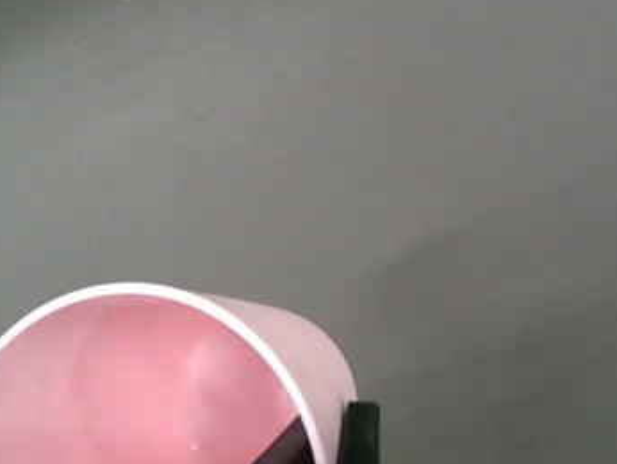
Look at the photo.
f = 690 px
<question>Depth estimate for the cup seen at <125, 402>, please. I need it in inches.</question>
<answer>7.6</answer>
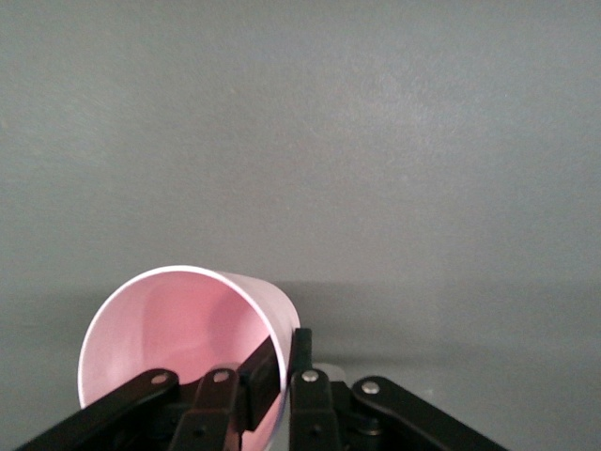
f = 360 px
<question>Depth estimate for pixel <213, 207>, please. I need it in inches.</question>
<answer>8.7</answer>
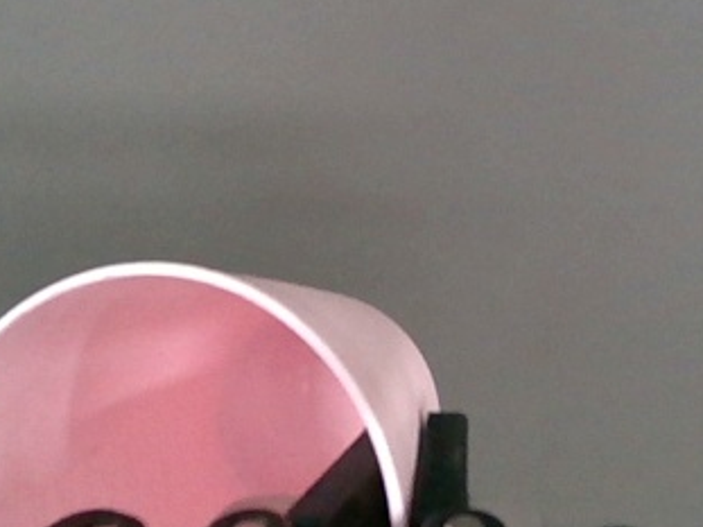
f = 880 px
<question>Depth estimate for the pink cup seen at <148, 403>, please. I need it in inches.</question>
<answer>7.7</answer>
